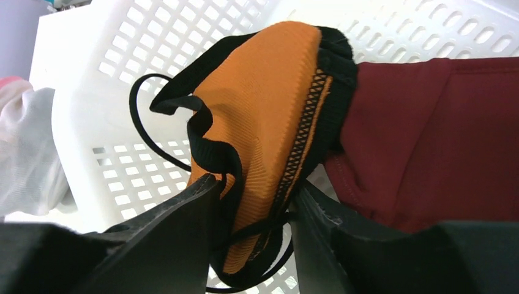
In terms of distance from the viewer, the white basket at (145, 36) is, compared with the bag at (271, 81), farther.
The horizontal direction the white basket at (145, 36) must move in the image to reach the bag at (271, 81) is right.
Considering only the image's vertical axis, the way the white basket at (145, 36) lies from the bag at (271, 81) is up.
